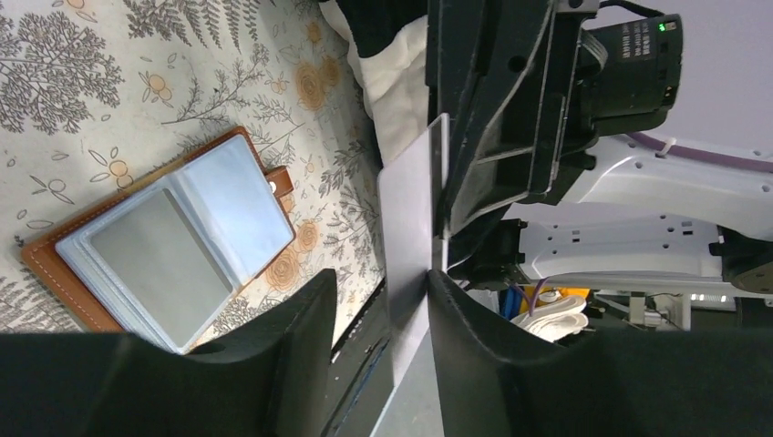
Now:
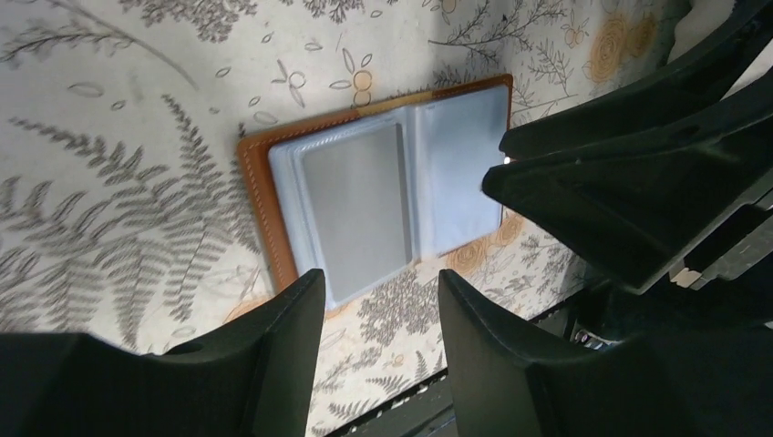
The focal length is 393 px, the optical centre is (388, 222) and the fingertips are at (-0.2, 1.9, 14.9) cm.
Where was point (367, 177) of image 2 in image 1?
[157, 236]
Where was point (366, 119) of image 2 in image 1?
[135, 194]
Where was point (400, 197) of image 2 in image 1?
[195, 242]
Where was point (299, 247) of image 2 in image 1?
[122, 314]
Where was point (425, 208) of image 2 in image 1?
[222, 244]
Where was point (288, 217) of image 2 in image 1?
[99, 293]
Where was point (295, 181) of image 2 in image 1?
[92, 261]
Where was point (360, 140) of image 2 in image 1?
[137, 211]
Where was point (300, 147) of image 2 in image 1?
[83, 233]
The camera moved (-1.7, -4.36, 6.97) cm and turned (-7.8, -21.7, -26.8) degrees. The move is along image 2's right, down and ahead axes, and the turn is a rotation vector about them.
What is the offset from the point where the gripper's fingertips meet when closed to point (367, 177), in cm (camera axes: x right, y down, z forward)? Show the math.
Same point in image 1: (157, 236)
Lens distortion: small
With the camera's turn undone = (157, 236) rotated by (7.8, 21.7, 26.8) degrees = (348, 123)
Parallax in y = 123 - 177 = -54 px
Pixels from centre = 123 - 222 = -99 px
Depth = (focal length * move down - pixels from centre * move ahead) / parallax = (393 * (-4.36) - (-99) * 6.97) / (-54) = (-1713.48 - (-690.03)) / (-54) = -1023.45 / (-54) = 19.0 cm
Right of the camera = (x - centre x) * depth / focal length = (367 - 388) * 19.0 / 393 = -1.0 cm
Down from the camera = (y - centre y) * depth / focal length = (177 - 222) * 19.0 / 393 = -2.2 cm
From the fingertips = (right, down, depth) - fingertips = (-1.0, -2.2, 19.0) - (-0.2, 1.9, 14.9) = (-0.8, -4.1, 4.1) cm
Between the fingers? no
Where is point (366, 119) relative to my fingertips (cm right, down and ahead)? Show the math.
Same point in image 1: (135, 194)
Lens distortion: small
With the camera's turn undone = (135, 194) rotated by (7.8, 21.7, 26.8) degrees = (347, 80)
Parallax in y = 80 - 119 = -39 px
Pixels from centre = 80 - 222 = -142 px
Depth = (focal length * move down - pixels from centre * move ahead) / parallax = (393 * (-4.36) - (-142) * 6.97) / (-39) = (-1713.48 - (-989.74)) / (-39) = -723.74 / (-39) = 18.6 cm
Right of the camera = (x - centre x) * depth / focal length = (366 - 388) * 18.6 / 393 = -1.0 cm
Down from the camera = (y - centre y) * depth / focal length = (119 - 222) * 18.6 / 393 = -4.9 cm
From the fingertips = (right, down, depth) - fingertips = (-1.0, -4.9, 18.6) - (-0.2, 1.9, 14.9) = (-0.8, -6.8, 3.7) cm
Between the fingers? no
